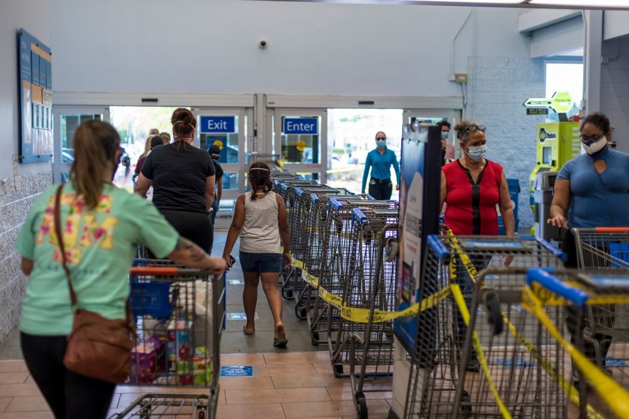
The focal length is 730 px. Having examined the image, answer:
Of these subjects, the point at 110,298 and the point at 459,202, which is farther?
the point at 459,202

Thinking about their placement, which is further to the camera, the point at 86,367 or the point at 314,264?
the point at 314,264

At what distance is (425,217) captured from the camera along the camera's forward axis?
3406 mm

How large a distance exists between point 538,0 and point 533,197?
734 centimetres

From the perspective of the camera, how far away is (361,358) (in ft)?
17.4

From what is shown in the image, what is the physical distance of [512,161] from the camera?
1451 centimetres

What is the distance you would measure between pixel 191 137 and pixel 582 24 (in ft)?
30.4

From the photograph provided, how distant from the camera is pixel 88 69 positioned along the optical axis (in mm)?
13273

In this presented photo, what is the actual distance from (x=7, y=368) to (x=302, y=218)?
300 centimetres

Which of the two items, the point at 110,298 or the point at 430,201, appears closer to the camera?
the point at 110,298

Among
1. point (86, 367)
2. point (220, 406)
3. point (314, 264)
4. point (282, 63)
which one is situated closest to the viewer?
point (86, 367)

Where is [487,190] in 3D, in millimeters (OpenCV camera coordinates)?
(1149, -124, 4867)

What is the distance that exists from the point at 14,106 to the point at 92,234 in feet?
13.9

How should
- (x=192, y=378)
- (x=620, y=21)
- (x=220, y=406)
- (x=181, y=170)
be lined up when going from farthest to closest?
1. (x=620, y=21)
2. (x=181, y=170)
3. (x=220, y=406)
4. (x=192, y=378)

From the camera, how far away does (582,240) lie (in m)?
4.54

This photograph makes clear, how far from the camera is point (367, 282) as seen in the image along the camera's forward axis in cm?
512

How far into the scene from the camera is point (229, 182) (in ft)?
46.4

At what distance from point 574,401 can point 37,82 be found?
5.53 metres

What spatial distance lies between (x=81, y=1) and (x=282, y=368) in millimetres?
10058

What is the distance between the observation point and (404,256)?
380 cm

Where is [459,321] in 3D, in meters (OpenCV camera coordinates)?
(0.82, 0.64, 4.17)

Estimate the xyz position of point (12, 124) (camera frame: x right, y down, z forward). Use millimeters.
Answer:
(-2540, -720, 6180)

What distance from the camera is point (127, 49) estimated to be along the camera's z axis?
13336mm
